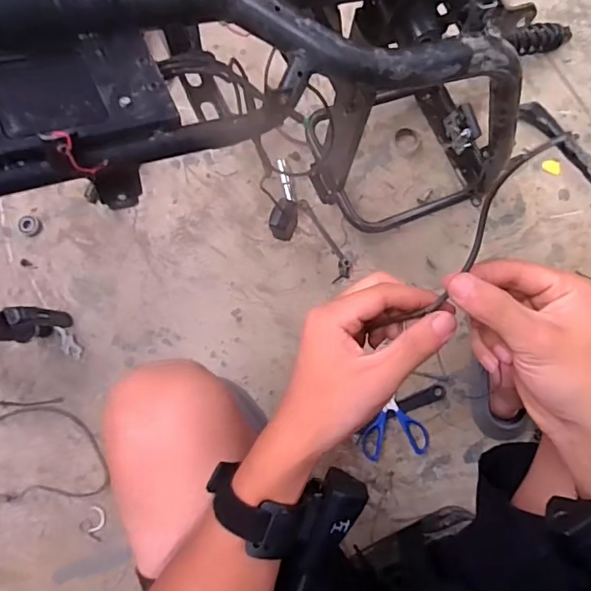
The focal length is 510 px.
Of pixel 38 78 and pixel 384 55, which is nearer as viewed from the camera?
pixel 38 78

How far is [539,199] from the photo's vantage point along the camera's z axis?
847mm

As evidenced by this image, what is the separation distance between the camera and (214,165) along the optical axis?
0.892m

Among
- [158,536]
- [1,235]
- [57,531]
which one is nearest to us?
[158,536]

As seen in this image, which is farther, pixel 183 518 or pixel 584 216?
pixel 584 216

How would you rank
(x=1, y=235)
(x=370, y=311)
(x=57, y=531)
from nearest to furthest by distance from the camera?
(x=370, y=311) < (x=57, y=531) < (x=1, y=235)

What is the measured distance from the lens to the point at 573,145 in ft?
2.735

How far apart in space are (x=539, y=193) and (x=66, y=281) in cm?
80.7

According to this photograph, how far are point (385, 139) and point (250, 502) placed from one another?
2.361 ft

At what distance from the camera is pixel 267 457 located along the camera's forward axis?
0.309m

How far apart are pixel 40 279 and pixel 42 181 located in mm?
604

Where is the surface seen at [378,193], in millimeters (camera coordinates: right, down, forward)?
(144, -172, 857)

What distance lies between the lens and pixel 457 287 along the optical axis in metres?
0.286

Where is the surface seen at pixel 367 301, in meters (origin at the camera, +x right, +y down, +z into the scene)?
(0.044, 0.004, 0.302)

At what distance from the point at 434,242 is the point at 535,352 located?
594 millimetres

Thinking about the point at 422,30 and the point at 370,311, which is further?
the point at 422,30

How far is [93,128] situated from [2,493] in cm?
70.9

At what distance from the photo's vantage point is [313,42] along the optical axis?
1.231 ft

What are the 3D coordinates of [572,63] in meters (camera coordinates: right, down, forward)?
(0.503, -0.419, 0.888)

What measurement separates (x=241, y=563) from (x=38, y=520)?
24.29 inches

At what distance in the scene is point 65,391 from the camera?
842 millimetres

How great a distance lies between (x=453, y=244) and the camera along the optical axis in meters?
0.839

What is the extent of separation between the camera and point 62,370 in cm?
84.6
